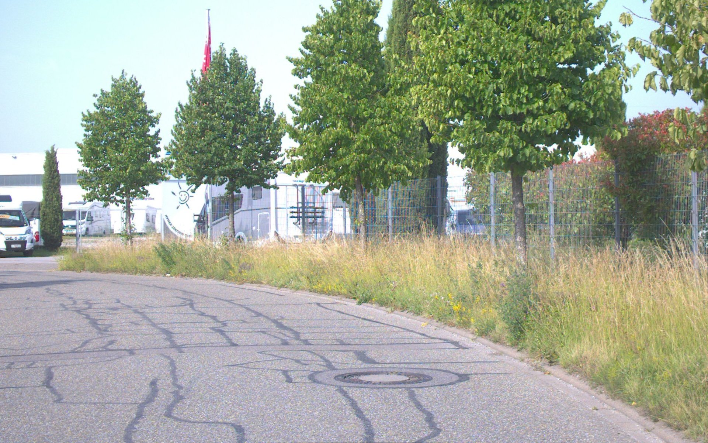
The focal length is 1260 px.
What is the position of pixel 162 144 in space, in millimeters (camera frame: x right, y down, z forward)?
(-5608, -2146, 37439)

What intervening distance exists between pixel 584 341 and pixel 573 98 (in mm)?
4353

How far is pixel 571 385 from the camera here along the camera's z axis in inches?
424

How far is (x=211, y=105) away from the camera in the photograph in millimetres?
31262

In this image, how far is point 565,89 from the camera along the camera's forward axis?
14946mm

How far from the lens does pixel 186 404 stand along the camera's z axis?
9.63 metres

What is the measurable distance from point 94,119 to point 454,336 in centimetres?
2435

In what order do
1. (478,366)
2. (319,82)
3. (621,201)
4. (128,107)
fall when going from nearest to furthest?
(478,366)
(621,201)
(319,82)
(128,107)

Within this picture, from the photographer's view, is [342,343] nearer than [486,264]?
Yes

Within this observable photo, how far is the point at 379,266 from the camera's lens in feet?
70.1

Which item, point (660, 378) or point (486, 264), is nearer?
point (660, 378)

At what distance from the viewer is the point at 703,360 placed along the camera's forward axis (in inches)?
378

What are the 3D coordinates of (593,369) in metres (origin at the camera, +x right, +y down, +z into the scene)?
(2.03, 1.27, 10.62)

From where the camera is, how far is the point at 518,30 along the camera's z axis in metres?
15.9

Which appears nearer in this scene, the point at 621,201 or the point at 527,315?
the point at 527,315

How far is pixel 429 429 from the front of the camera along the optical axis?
863 cm

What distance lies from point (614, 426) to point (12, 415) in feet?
14.4

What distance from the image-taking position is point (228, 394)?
33.3 feet

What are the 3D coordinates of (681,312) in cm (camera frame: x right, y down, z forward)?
(269, 77, 1033)

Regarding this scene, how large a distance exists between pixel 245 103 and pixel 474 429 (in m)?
22.7

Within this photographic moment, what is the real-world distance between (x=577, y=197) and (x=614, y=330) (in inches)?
468

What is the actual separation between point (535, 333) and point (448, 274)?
5844 millimetres

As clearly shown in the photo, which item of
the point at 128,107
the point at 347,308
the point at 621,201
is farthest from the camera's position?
the point at 128,107
